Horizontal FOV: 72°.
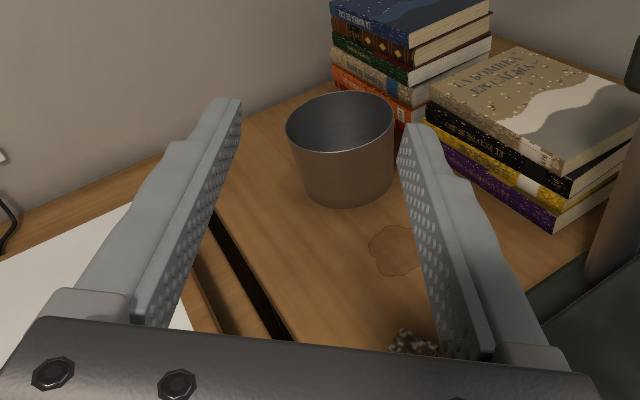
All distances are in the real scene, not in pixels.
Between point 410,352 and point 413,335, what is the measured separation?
17 millimetres

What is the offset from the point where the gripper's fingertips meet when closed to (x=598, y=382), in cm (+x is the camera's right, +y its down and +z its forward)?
(16.8, 13.7, 10.3)

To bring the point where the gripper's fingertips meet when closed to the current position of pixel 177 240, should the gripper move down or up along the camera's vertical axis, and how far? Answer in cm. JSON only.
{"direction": "down", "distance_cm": 3.4}

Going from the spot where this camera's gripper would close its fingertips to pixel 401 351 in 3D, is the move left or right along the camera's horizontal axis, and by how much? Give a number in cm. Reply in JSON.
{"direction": "right", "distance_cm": 7.1}

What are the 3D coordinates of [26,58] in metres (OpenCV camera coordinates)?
(-0.382, -0.184, 0.577)

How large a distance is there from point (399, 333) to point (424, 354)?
29mm

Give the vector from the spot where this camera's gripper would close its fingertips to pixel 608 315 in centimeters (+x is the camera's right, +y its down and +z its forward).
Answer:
(19.4, 10.4, 13.2)

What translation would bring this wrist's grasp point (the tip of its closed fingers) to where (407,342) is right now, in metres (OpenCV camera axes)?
(0.078, 0.153, 0.230)

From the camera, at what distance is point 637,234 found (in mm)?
342

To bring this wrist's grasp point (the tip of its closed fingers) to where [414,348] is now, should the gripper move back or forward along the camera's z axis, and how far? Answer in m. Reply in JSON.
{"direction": "forward", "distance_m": 0.225}

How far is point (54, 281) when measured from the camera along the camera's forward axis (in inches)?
19.06

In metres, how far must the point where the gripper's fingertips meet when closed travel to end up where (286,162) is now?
0.494

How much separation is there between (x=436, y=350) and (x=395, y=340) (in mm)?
36

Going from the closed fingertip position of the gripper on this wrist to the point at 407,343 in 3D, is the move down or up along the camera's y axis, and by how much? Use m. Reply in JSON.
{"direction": "down", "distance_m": 0.154}

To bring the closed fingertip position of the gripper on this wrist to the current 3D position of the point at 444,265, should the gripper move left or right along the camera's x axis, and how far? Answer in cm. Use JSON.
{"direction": "right", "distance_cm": 2.9}

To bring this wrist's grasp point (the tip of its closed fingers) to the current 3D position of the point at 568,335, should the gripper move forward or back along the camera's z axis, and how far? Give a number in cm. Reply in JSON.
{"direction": "forward", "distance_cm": 12.7}

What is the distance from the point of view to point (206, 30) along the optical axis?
67.2 cm

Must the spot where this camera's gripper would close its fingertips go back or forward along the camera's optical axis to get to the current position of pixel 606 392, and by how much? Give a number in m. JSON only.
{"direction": "forward", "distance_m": 0.098}

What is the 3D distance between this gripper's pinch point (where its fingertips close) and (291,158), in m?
0.499

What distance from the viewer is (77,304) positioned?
0.073 metres
